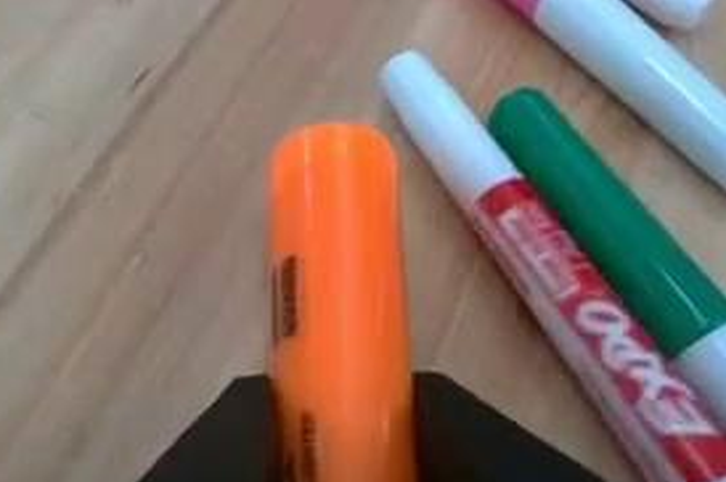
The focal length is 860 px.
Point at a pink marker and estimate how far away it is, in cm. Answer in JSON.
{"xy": [576, 11], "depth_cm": 14.6}
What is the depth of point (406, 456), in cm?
9.4
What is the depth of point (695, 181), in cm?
13.8
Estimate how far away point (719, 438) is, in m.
0.103
